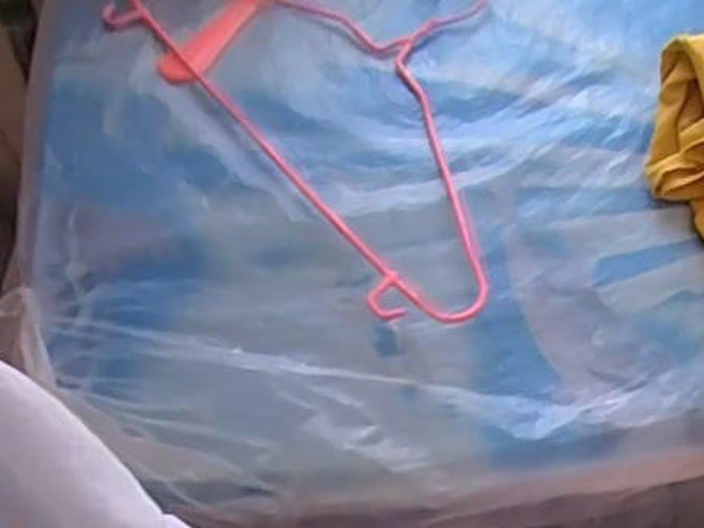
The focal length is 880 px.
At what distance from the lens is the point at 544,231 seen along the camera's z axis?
546 mm

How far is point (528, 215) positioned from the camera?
55.2 centimetres

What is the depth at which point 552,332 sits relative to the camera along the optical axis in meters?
0.52

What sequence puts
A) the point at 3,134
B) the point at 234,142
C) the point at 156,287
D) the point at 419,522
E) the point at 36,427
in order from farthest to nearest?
the point at 3,134 → the point at 234,142 → the point at 156,287 → the point at 419,522 → the point at 36,427

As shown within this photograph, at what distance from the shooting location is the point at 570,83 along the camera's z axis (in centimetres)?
60.4

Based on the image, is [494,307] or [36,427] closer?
[36,427]

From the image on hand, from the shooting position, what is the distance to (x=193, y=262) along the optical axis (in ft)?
1.79

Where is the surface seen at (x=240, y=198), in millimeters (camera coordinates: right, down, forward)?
(-68, -41, 565)

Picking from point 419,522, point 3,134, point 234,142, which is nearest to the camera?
point 419,522

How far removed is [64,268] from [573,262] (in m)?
0.32

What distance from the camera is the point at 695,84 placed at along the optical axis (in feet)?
1.78

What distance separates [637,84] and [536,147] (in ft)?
0.31

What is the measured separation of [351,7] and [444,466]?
36.8 cm

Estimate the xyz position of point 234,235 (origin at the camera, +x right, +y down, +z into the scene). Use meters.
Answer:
(-0.072, -0.017, 0.561)

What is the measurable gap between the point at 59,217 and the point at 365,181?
0.674 feet

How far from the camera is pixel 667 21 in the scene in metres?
0.64

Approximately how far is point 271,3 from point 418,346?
300mm

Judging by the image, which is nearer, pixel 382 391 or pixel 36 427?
pixel 36 427

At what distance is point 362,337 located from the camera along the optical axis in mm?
528

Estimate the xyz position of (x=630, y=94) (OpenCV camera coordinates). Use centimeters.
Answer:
(19.4, -11.9, 59.5)

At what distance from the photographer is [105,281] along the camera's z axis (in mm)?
557

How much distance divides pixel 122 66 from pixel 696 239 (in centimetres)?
40.4

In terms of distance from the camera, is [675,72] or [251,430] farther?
[675,72]
